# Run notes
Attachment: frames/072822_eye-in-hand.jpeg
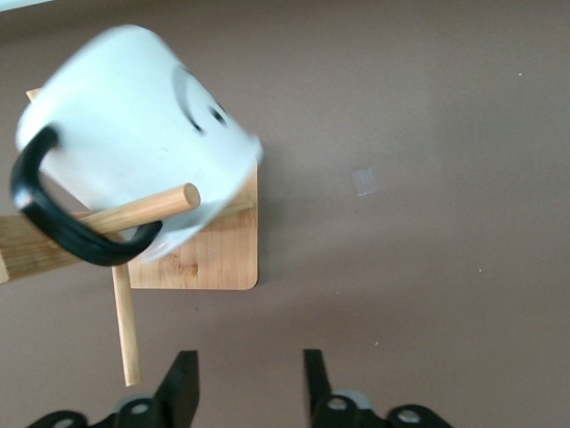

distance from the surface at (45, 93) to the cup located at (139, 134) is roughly 4 centimeters
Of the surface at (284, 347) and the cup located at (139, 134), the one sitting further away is the surface at (284, 347).
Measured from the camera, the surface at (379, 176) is 47 centimeters away.
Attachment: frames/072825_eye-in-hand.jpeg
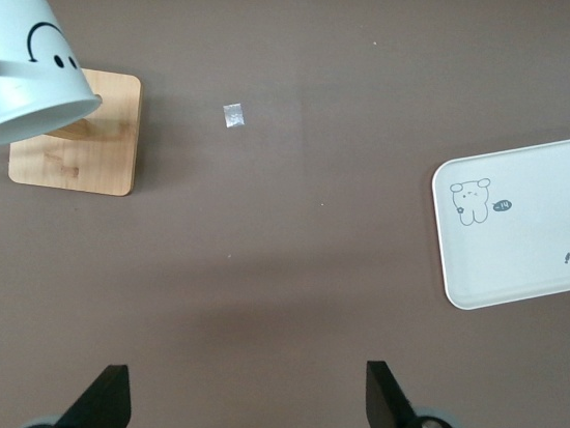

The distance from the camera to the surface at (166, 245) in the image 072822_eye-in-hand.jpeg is 18 centimeters.
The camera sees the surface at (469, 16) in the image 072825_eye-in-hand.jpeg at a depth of 56 centimeters.
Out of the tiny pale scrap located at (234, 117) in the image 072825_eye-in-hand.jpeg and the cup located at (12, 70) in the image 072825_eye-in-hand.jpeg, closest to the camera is the cup.
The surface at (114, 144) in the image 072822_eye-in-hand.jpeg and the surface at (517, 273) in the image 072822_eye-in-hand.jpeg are 47 centimeters apart.
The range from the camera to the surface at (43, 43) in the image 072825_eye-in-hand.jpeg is 26 centimeters.
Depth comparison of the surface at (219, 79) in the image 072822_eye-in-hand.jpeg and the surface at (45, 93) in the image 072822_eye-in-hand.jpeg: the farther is the surface at (219, 79) in the image 072822_eye-in-hand.jpeg.
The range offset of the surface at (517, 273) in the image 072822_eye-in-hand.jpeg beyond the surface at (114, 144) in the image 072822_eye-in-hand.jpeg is 30 centimeters.
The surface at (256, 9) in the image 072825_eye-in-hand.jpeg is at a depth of 53 centimeters.
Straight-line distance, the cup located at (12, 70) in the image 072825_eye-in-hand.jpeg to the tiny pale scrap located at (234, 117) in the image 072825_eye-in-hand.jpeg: 32 centimeters.
